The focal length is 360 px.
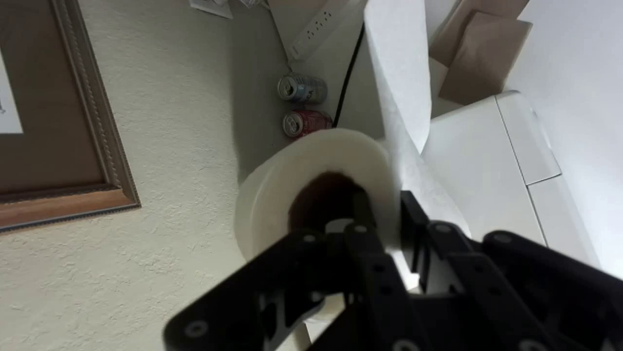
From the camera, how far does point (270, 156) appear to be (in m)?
0.73

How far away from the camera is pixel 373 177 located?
0.16 metres

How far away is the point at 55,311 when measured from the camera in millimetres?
369

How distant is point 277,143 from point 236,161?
13.7 cm

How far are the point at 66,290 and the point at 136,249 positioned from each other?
88 mm

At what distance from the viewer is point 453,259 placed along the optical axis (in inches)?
4.02

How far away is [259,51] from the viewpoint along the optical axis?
82.6 centimetres

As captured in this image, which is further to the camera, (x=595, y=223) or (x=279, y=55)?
(x=279, y=55)

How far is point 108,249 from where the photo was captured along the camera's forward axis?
1.415 ft

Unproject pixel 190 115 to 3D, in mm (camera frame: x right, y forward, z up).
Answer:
(-209, 602, 104)

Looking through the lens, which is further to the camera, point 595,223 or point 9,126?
point 595,223

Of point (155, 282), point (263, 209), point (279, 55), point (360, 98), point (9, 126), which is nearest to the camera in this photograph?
point (263, 209)

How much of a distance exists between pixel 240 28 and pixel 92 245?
1.858 feet

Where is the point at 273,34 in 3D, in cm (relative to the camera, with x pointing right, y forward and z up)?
(-10.3, 90.3, 36.0)

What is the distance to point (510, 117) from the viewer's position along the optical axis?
382mm

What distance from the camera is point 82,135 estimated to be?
444mm

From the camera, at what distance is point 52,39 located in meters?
0.45

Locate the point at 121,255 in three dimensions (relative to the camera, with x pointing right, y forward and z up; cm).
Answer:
(-23.7, 44.0, -9.6)

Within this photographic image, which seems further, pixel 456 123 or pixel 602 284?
pixel 456 123

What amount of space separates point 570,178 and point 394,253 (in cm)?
61.8

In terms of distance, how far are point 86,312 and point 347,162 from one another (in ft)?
1.26

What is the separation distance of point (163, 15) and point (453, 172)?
1.811 feet

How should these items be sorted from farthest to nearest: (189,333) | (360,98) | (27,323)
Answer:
(360,98) → (27,323) → (189,333)
